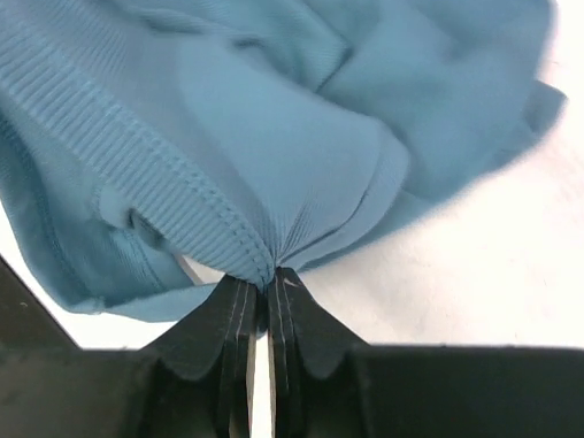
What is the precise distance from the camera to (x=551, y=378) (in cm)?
3.3

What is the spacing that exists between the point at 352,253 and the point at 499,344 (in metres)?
0.10

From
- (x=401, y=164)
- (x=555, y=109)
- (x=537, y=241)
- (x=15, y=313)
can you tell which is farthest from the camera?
(x=15, y=313)

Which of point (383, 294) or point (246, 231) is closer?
point (246, 231)

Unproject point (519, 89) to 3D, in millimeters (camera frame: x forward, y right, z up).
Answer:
(191, 94, 54)

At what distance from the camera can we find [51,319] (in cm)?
27.0

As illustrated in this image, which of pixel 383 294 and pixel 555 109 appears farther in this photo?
pixel 383 294

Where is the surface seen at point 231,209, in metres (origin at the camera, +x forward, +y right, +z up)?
(0.131, -0.018, 0.003)

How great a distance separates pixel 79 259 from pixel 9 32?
0.376 ft

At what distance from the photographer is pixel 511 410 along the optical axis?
3.1cm

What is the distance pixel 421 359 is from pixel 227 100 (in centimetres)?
14.6

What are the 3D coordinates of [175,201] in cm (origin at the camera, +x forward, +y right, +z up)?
(13.0, -3.4, 0.5)

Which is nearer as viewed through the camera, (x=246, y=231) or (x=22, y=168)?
(x=246, y=231)

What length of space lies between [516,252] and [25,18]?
24.3 cm

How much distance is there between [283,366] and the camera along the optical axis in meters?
0.08

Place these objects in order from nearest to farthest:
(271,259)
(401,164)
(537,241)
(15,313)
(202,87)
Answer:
1. (271,259)
2. (202,87)
3. (401,164)
4. (537,241)
5. (15,313)

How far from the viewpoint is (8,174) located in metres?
0.18

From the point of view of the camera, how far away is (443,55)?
0.19 meters

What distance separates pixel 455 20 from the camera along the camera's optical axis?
0.675ft

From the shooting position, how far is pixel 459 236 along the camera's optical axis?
24.6cm

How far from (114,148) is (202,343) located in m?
0.07

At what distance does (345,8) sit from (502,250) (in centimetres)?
14.8

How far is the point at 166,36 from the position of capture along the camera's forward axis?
18.5 cm
